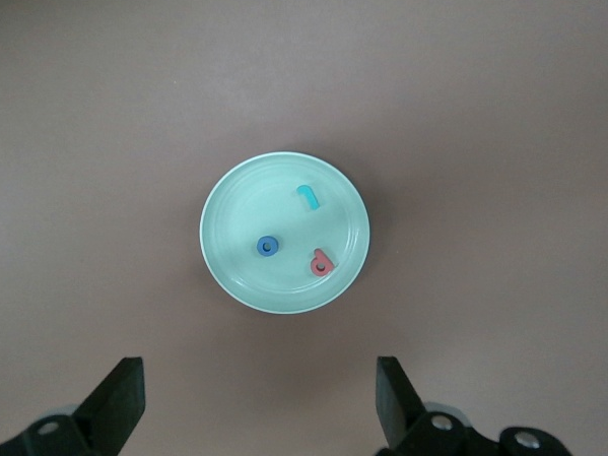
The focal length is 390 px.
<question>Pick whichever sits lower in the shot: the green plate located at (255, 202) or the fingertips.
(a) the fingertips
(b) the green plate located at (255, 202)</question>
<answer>a</answer>
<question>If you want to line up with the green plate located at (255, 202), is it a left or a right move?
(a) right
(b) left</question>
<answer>b</answer>
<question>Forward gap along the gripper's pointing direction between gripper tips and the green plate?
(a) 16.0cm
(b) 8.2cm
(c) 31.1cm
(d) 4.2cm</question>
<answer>c</answer>
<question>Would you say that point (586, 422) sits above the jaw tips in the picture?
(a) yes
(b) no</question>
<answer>b</answer>
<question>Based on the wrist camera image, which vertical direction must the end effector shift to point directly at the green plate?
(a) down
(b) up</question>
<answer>b</answer>
